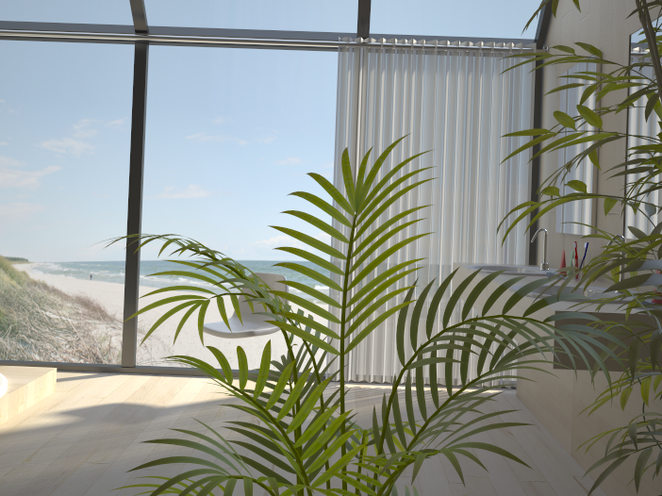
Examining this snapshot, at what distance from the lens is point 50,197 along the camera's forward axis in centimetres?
1453

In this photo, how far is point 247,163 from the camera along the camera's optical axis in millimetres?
15367

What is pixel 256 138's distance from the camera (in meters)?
15.4

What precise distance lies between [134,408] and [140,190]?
56.9 inches

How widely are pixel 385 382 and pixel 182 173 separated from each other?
10.7 meters

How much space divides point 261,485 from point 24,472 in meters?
2.27

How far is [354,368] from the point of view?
16.7ft

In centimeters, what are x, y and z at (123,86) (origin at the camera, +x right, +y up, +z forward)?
(-374, 291, 1489)

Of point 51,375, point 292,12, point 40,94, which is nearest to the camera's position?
point 51,375

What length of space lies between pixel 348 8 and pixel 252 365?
6838mm

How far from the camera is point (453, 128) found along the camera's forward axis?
197 inches

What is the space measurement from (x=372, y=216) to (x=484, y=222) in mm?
3817

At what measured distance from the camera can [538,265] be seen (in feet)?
16.2

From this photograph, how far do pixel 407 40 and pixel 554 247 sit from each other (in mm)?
1547

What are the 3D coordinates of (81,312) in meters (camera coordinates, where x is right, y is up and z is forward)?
(-4.41, -1.13, 14.87)

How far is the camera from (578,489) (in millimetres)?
3315

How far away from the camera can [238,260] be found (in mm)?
15435

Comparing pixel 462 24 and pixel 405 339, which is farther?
pixel 462 24

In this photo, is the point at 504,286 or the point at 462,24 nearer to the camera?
the point at 504,286

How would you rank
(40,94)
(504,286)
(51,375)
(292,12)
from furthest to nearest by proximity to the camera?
(292,12)
(40,94)
(51,375)
(504,286)

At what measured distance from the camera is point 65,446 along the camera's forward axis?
11.9 feet

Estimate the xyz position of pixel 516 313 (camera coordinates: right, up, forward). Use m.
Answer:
(0.69, -0.24, 3.11)

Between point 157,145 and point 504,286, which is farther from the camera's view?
point 157,145
